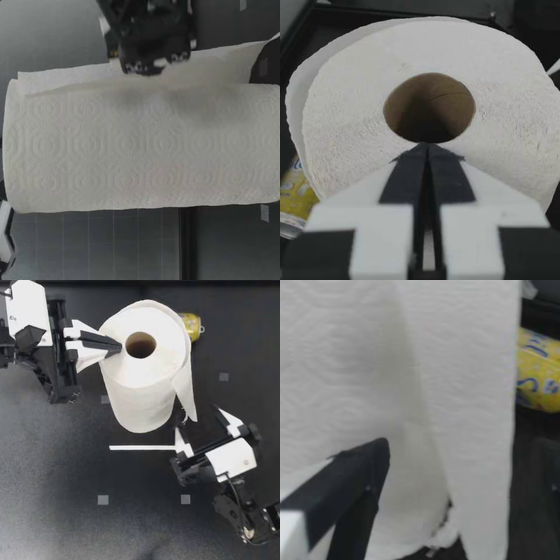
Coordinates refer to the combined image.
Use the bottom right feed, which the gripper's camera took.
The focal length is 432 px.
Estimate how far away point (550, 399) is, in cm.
38.0
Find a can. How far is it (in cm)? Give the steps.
Position in the image: (548, 368)
Edges: (555, 412), (557, 340)
Size in the image = sqrt((557 - 555)**2 + (412 - 340)**2) = 72 px
Physical size ~ 6.4 cm
Depth = focal length * physical size / size in the image = 432 * 6.4 / 72 = 38.4 cm
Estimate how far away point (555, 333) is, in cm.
51.8
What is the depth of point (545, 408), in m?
0.393
